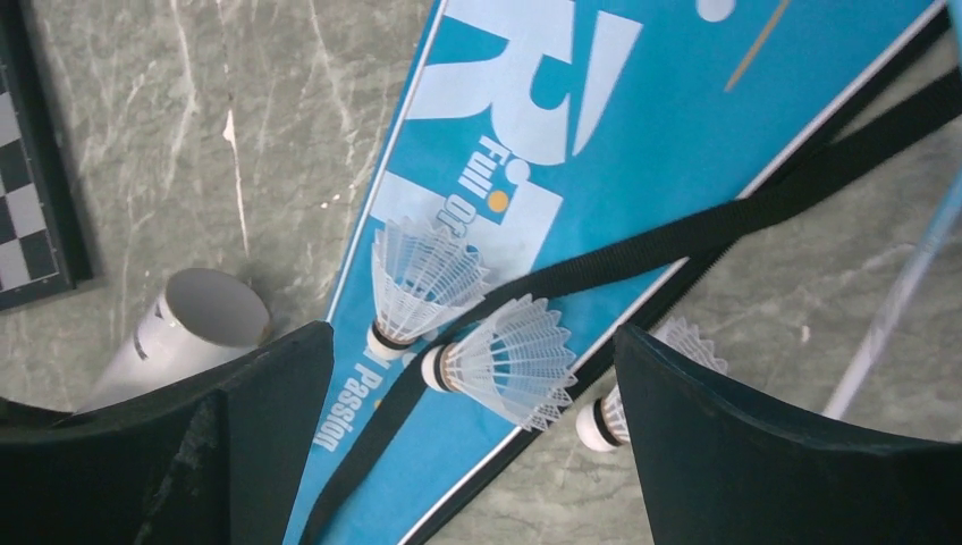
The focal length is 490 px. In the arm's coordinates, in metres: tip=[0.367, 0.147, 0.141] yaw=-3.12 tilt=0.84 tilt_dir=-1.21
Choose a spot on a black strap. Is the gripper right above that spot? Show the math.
Black strap: pixel (726, 221)
Spot straight below the gripper: (556, 287)
Error right in the image ≈ 0.079 m
Error up in the image ≈ 0.033 m
Image right, in the arm's axes = (cos(yaw), sin(yaw)) = (cos(-3.12), sin(-3.12)) = (-1.000, -0.022)
Image up, in the arm's axes = (-sin(yaw), cos(yaw)) = (0.022, -1.000)
Move = error right × image right + error up × image up = 0.079 × (-1.000, -0.022) + 0.033 × (0.022, -1.000) = (-0.078, -0.035) m
New position = tip + move = (0.367, 0.147) + (-0.078, -0.035) = (0.289, 0.112) m
Distance to move = √((-0.078)² + (-0.035)²) = 0.085 m
Lined up (within 0.02 m)? 0.085 ≥ 0.02, so no
